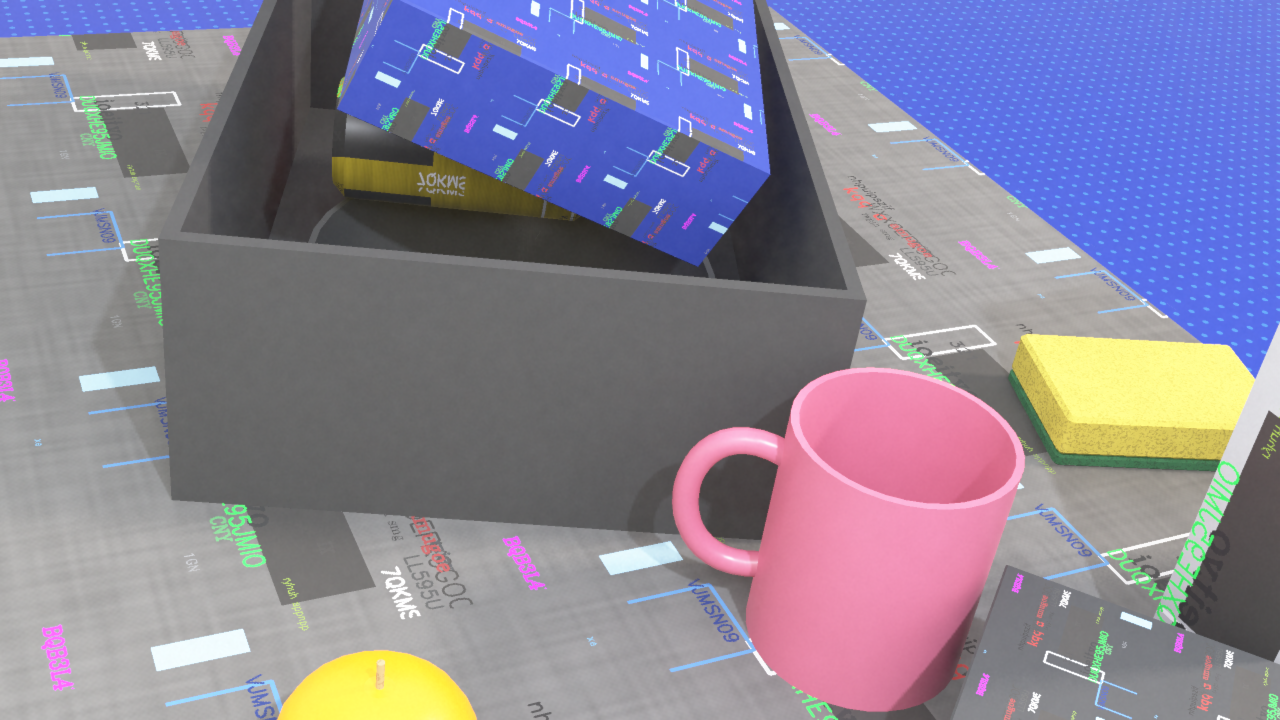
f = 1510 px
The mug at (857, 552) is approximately one hundred eighteen millimetres in width.
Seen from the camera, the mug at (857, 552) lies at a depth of five hundred twenty millimetres.
